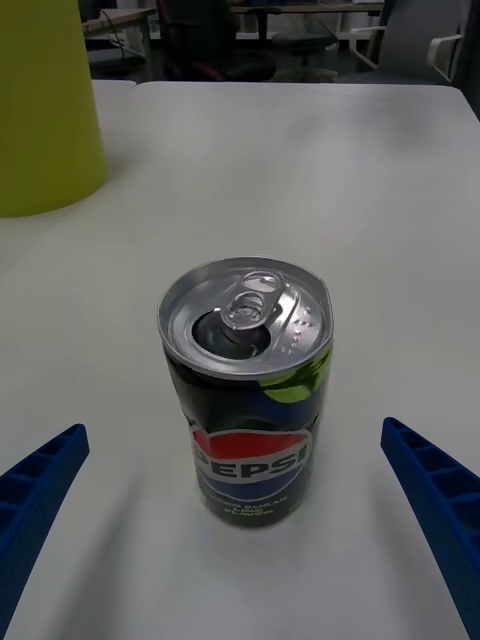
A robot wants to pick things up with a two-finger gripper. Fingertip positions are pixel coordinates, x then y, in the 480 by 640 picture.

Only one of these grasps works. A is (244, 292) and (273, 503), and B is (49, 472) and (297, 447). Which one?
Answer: A

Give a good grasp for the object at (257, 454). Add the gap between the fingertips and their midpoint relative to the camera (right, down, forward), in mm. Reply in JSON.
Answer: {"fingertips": [[142, 377], [353, 368]], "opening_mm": 72, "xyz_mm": [3, 18, 134]}

